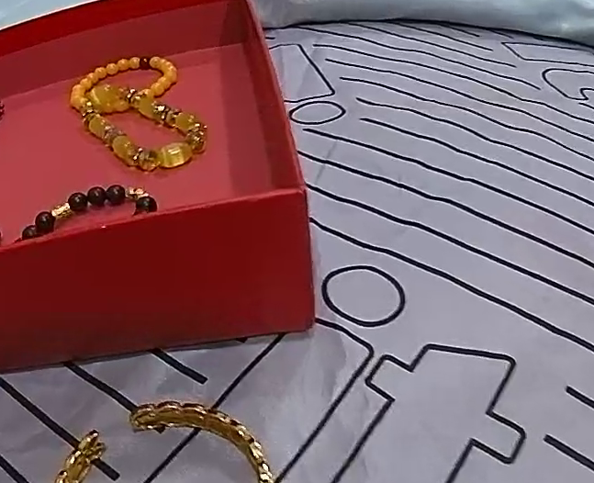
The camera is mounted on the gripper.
In this image, which is closer: the surface at [546, 120] or the surface at [142, 279]?
Answer:
the surface at [142, 279]
In this image, which is closer: the surface at [456, 64] or the red tray @ [19, 326]?
Answer:
the red tray @ [19, 326]
In this image, which is closer: the surface at [349, 459] or the surface at [184, 86]?
Answer:
the surface at [349, 459]
In this image, which is closer: the surface at [477, 22] or the surface at [420, 147]?
Answer:
the surface at [420, 147]
